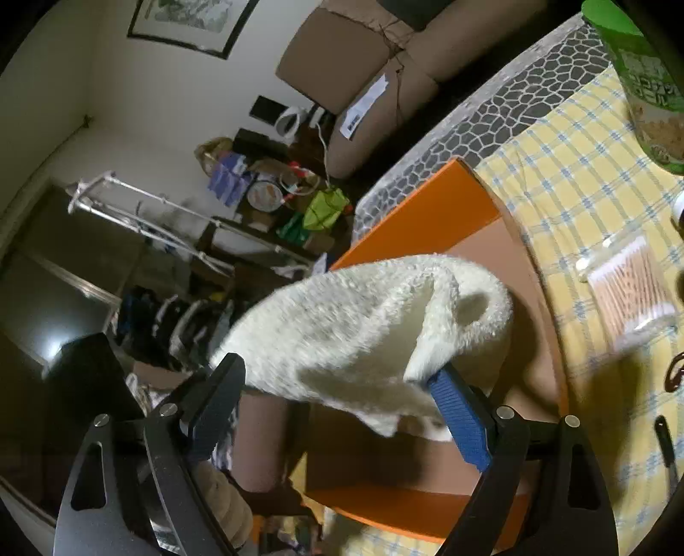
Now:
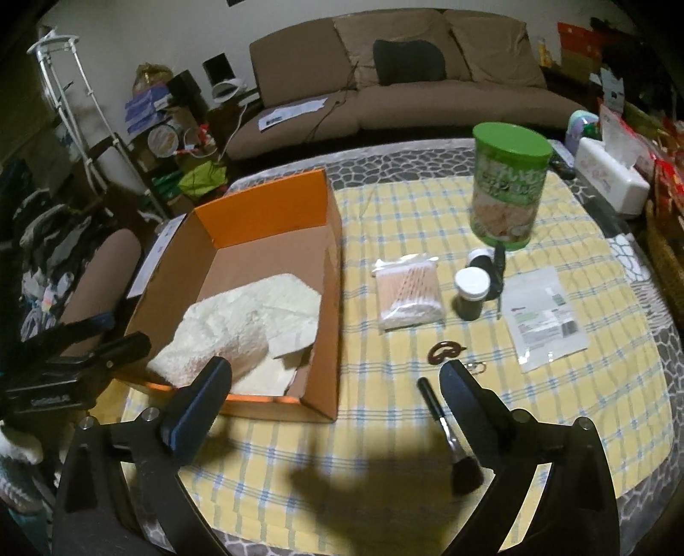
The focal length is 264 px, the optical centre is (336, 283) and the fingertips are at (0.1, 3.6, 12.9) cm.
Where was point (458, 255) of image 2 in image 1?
[658, 204]
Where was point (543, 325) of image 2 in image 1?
out of view
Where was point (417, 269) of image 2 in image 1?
[633, 257]
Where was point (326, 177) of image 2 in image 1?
[465, 166]
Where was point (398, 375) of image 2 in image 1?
[635, 421]
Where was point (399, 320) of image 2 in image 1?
[633, 346]
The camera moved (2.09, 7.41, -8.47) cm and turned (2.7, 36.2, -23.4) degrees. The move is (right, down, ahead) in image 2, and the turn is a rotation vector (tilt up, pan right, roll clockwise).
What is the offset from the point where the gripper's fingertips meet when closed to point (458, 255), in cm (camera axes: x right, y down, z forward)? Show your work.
In image 1: (658, 204)
Lens distortion: too large to triangulate
Estimated depth ≈ 31.1 cm
Right of the camera ≈ 15.8 cm
Down from the camera ≈ -3.6 cm
Offset = (right, down, depth) - fingertips = (15.8, -3.6, 31.1) - (0.1, 3.6, 12.9) = (15.7, -7.2, 18.2) cm
Would closing now pinch that exact spot? no
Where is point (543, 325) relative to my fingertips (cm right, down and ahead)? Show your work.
In image 1: out of view, so can't triangulate
Estimated depth ≈ 21.0 cm
Right of the camera ≈ 21.7 cm
Down from the camera ≈ 4.4 cm
Offset = (right, down, depth) - fingertips = (21.7, 4.4, 21.0) - (0.1, 3.6, 12.9) = (21.6, 0.8, 8.1) cm
Would closing now pinch that exact spot? no
